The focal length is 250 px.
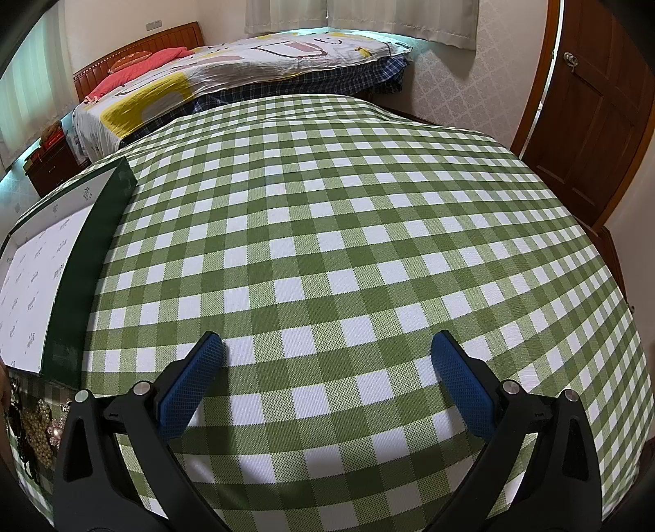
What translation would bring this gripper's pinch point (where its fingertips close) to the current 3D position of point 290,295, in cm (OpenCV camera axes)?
(-2.0, -2.0, 0.1)

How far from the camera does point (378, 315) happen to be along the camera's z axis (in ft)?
0.404

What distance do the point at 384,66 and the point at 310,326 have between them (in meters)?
1.310

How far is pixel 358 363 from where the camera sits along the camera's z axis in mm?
109

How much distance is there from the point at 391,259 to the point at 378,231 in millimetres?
22

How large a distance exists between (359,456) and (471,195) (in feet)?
0.670

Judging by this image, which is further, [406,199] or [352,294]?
[406,199]

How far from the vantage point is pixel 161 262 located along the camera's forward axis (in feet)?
0.467

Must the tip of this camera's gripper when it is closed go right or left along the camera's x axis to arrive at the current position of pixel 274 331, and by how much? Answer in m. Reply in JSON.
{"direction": "left", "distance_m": 0.027}

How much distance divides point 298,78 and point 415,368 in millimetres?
833

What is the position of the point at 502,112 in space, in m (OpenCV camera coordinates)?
(0.967, -0.832, 0.945)

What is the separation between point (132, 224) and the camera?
166mm

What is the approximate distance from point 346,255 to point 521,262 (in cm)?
13.1

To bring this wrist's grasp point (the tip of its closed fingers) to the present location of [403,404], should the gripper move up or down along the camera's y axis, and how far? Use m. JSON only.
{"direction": "down", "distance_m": 0.027}

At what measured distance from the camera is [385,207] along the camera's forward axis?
0.170m

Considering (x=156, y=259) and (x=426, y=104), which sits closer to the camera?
(x=156, y=259)

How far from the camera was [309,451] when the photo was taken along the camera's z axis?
0.277 feet

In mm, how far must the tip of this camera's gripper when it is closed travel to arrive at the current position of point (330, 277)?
30

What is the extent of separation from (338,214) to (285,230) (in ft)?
0.122

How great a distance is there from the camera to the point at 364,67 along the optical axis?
0.832 m

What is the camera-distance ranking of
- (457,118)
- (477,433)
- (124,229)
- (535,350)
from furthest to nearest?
1. (457,118)
2. (124,229)
3. (535,350)
4. (477,433)

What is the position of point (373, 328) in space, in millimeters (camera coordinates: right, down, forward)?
(23, 32, 119)

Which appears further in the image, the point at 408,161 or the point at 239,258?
the point at 408,161

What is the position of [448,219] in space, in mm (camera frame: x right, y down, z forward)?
(88, -32, 166)

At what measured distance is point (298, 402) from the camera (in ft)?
0.321

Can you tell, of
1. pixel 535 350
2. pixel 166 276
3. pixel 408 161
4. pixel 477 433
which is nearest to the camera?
pixel 477 433

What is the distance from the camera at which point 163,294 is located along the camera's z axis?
128mm
